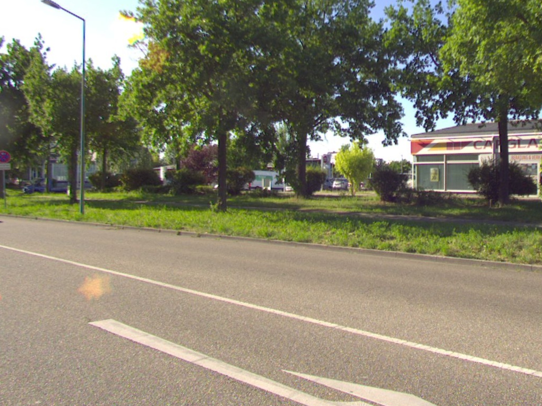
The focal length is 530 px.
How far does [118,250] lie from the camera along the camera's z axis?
517 inches

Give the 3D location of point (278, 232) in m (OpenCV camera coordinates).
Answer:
(0.25, 0.81, 15.41)

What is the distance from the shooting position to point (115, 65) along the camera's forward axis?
95.7ft

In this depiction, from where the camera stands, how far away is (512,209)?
1949cm

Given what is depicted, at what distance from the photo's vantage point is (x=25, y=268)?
1018 cm

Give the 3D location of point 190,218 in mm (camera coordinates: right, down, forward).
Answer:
(-2815, 523, 19820)

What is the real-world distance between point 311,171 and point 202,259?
19206 millimetres

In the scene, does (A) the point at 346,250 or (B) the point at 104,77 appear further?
(B) the point at 104,77

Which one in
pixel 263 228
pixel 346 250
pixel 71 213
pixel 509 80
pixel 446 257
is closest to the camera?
pixel 446 257

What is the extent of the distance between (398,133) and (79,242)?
19.2 meters

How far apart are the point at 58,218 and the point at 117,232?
7.15 metres

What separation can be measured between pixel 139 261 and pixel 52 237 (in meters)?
6.77

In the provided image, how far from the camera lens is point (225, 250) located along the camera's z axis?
13.2 metres

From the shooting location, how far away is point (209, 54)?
53.4 feet

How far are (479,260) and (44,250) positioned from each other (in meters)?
9.74

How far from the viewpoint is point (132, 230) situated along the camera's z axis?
1891 centimetres

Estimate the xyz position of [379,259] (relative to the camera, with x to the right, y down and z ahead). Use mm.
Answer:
(2372, 1199, 11388)

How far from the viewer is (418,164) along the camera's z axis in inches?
1407

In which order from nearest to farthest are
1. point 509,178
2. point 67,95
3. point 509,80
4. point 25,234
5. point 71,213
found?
point 509,80 → point 25,234 → point 509,178 → point 71,213 → point 67,95

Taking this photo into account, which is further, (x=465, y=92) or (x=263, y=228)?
(x=465, y=92)

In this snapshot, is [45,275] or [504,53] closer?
[45,275]

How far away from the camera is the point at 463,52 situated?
1343 cm

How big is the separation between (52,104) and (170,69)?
1469 cm
